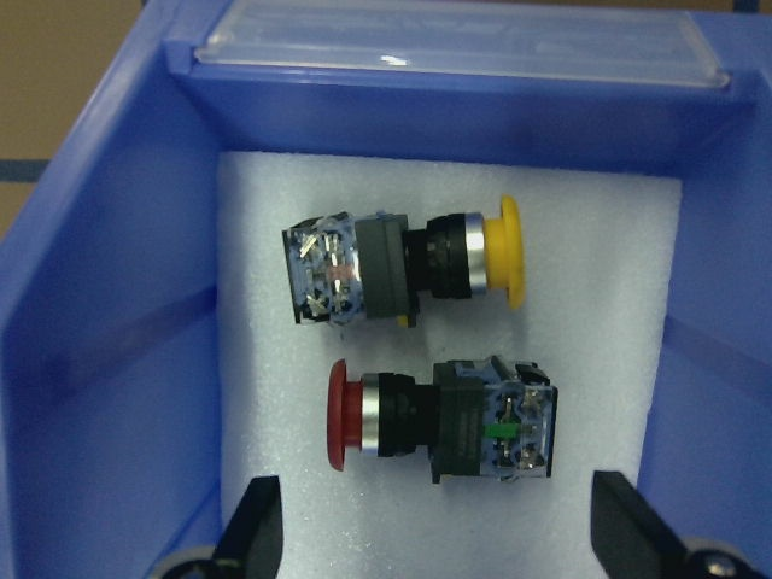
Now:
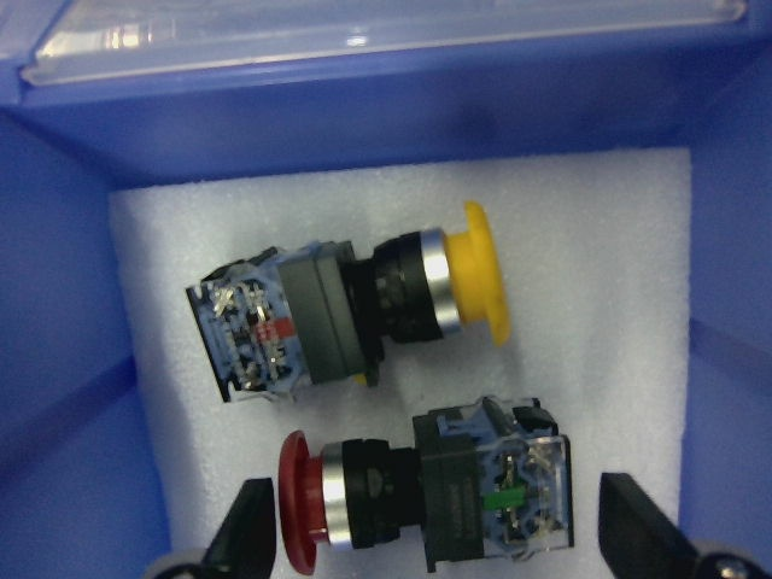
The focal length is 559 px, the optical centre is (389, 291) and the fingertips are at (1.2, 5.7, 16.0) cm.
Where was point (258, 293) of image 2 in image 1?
[336, 242]
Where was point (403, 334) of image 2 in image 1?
[441, 290]
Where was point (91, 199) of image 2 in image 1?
[207, 155]
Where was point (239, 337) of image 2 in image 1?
[316, 274]
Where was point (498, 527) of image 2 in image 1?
[493, 453]
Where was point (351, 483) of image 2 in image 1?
[385, 402]
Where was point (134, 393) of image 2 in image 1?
[212, 317]
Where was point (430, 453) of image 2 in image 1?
[448, 386]
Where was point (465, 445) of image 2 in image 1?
[476, 383]
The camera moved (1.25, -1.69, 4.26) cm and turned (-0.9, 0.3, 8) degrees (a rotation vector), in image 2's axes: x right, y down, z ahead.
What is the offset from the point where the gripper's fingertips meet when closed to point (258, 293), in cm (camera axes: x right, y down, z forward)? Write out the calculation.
In image 1: (336, 242)
Lens distortion: small
With the camera's turn undone = (336, 242) rotated by (0.9, -0.3, -8) degrees = (326, 241)
Parallax in x = 326 - 258 = 68 px
Pixels from centre = 326 - 389 = -63 px
Depth = (focal length × move right - pixels from centre × move ahead) / parallax = (559 × 1.25 - (-63) × 4.26) / 68 = (698.75 - (-268.38)) / 68 = 967.13 / 68 = 14.2 cm
Right of the camera = (x - centre x) × depth / focal length = (258 - 389) × 14.2 / 559 = -3.3 cm
Down from the camera = (y - centre y) × depth / focal length = (293 - 291) × 14.2 / 559 = 0.1 cm
Offset = (right, down, depth) - fingertips = (-3.3, 0.1, 14.2) - (1.2, 5.7, 16.0) = (-4.5, -5.6, -1.8) cm
If I closed now, would that point be between the fingertips? no
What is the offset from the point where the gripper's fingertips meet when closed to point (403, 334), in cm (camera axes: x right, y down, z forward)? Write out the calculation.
In image 1: (441, 290)
Lens distortion: small
With the camera's turn undone = (441, 290) rotated by (0.9, -0.3, -8) degrees = (437, 274)
Parallax in y = 274 - 334 = -60 px
Pixels from centre = 274 - 291 = -17 px
Depth = (focal length × move down - pixels from centre × move ahead) / parallax = (559 × (-1.69) - (-17) × 4.26) / (-60) = (-944.71 - (-72.42)) / (-60) = -872.29 / (-60) = 14.5 cm
Right of the camera = (x - centre x) × depth / focal length = (403 - 389) × 14.5 / 559 = 0.4 cm
Down from the camera = (y - centre y) × depth / focal length = (334 - 291) × 14.5 / 559 = 1.1 cm
Offset = (right, down, depth) - fingertips = (0.4, 1.1, 14.5) - (1.2, 5.7, 16.0) = (-0.8, -4.6, -1.5) cm
If I closed now, would that point be between the fingertips? no
